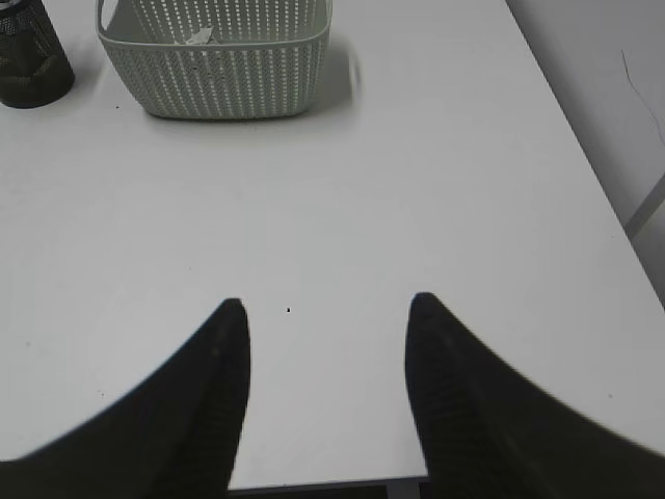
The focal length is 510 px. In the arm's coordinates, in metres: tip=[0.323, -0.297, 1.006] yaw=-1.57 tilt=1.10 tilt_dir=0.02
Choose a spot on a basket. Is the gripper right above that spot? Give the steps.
Basket: pixel (219, 57)
Spot straight below the gripper: below the image
Offset right in the image: about -0.090 m
Offset up in the image: about 0.328 m
Image right, in the arm's axes = (cos(yaw), sin(yaw)) = (cos(-1.57), sin(-1.57)) = (0.001, -1.000)
Image up, in the arm's axes = (-sin(yaw), cos(yaw)) = (1.000, 0.001)
Move = offset right * image right + offset up * image up = -0.090 * (0.001, -1.000) + 0.328 * (1.000, 0.001) = (0.328, 0.090) m
Goal = tip + move = (0.323, -0.297) + (0.328, 0.090) = (0.651, -0.207) m
Distance to move = sqrt(0.328^2 + 0.090^2) = 0.340 m
Lined up (within 0.02 m)? 0.340 >= 0.02, so no
